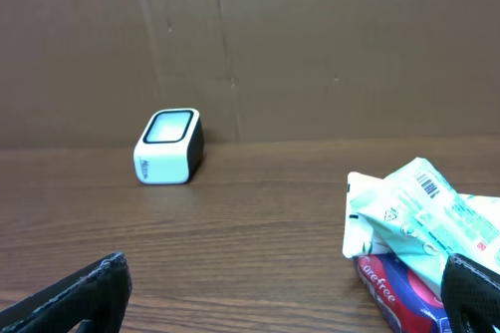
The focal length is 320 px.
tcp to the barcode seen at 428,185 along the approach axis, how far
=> 15.4 centimeters
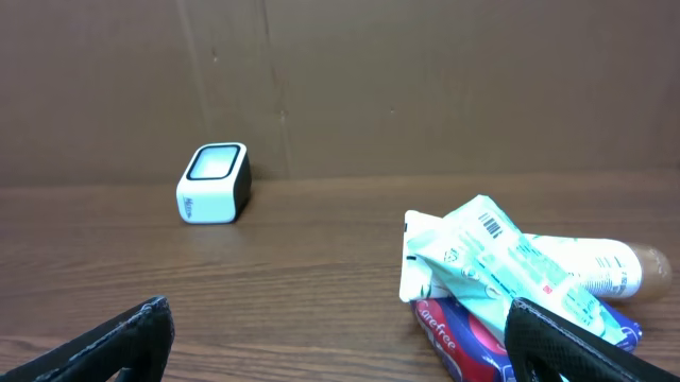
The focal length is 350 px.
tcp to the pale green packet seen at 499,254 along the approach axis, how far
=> 13.4 centimeters
